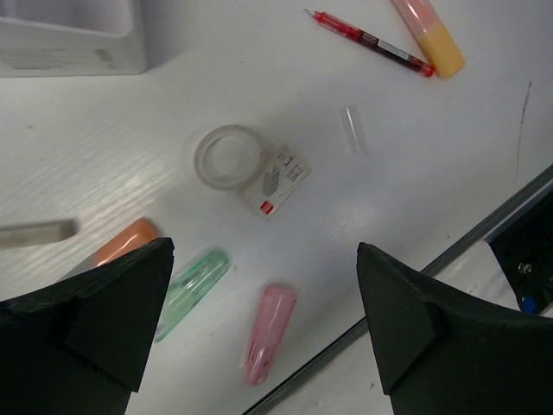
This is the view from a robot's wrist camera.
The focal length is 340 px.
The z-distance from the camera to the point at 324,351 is 30.4 cm.
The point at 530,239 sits 33.0 cm from the camera.
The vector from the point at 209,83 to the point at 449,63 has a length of 20.1 cm.
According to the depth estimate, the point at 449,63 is 28.4 cm from the camera.
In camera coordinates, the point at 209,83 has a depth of 25.8 cm.
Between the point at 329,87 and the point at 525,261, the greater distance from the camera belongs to the point at 525,261.
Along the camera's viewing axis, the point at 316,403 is 30.4 cm out.
